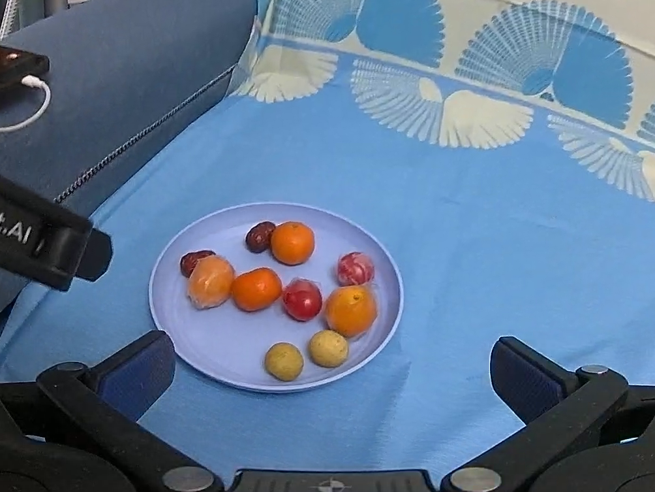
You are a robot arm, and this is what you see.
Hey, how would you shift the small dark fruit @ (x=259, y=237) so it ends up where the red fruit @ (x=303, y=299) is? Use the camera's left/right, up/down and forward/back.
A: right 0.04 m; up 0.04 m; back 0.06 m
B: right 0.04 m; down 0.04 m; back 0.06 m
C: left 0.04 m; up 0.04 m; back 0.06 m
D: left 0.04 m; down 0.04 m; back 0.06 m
B
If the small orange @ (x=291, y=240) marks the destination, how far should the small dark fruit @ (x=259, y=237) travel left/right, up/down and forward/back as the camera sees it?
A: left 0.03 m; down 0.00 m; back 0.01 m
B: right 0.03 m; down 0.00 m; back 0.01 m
B
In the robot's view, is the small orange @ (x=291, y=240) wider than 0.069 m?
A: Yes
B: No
B
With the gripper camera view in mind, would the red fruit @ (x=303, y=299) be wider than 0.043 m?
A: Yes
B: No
B
